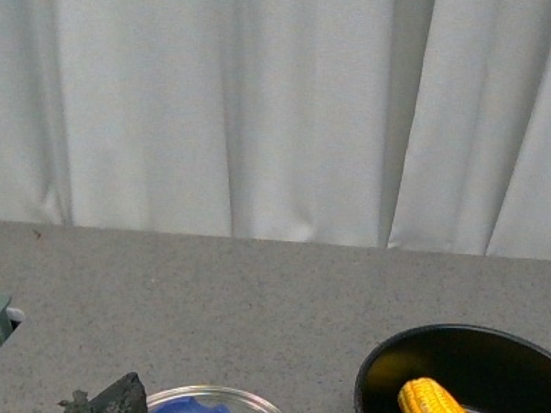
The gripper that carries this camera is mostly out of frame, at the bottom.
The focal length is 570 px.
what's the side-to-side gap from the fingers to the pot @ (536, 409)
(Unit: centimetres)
right 15.2 centimetres
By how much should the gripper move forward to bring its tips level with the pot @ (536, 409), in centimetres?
about 25.3 centimetres
